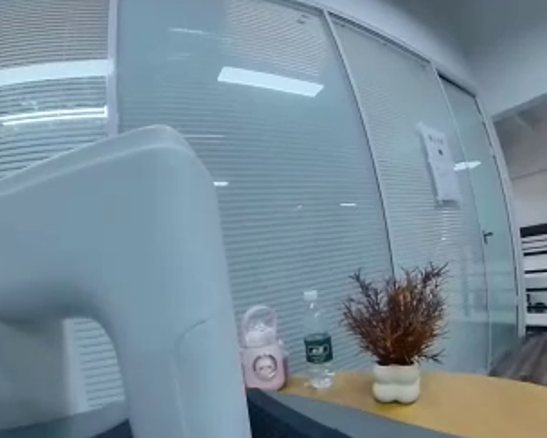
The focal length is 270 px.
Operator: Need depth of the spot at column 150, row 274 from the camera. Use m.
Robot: Roughly 0.056 m
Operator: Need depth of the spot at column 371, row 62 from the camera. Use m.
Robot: Roughly 1.513 m
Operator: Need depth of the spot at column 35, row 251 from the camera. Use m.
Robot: Roughly 0.055 m
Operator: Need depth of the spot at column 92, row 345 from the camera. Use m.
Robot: Roughly 0.584 m
